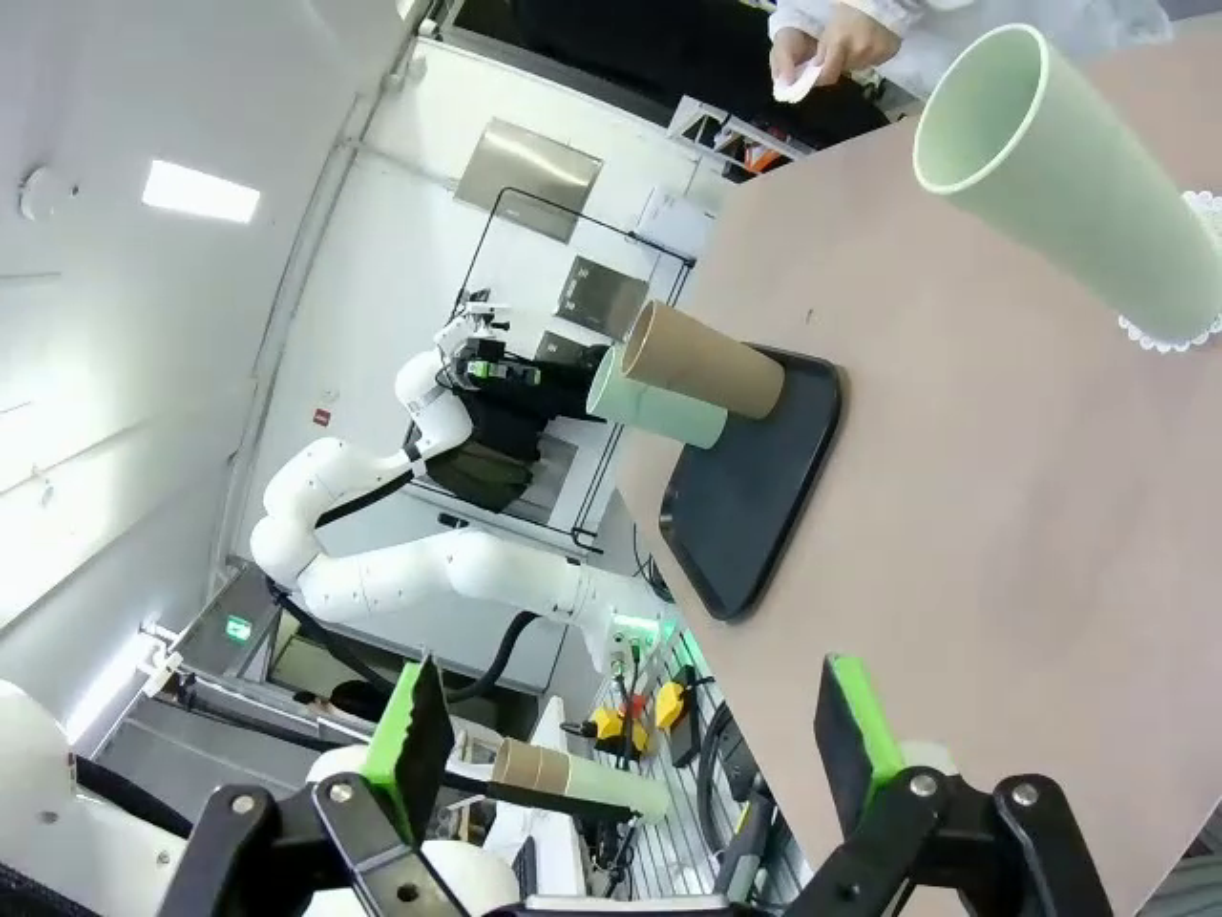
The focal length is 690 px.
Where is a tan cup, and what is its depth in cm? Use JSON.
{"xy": [673, 352], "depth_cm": 65.4}
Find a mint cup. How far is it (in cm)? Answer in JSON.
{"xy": [673, 415], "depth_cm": 80.4}
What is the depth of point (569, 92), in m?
4.093
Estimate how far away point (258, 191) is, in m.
2.981
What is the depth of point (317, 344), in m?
4.317
